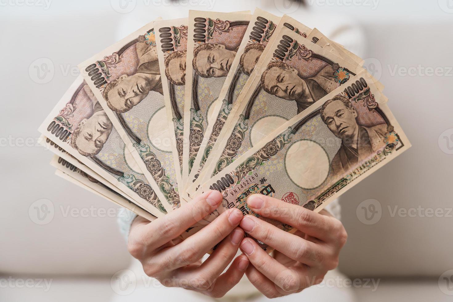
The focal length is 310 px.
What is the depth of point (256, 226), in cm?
21.2
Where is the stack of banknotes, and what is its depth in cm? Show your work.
Pixel: (221, 117)
Edges: (39, 128), (389, 112)
Size in the image = sqrt((389 - 39)^2 + (128 - 112)^2) = 350 px
Real size: about 27.1 cm
Distance from the camera = focal length * real size / size in the image = 310 * 27.1 / 350 = 24.0 cm
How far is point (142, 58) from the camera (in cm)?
24.2
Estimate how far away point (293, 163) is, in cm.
23.7
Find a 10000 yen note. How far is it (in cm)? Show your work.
Pixel: (316, 152)
Edges: (220, 208), (390, 114)
Size in the image = sqrt((390 - 220)^2 + (208 - 114)^2) = 194 px
Real size: about 15.1 cm
Distance from the camera = focal length * real size / size in the image = 310 * 15.1 / 194 = 24.1 cm
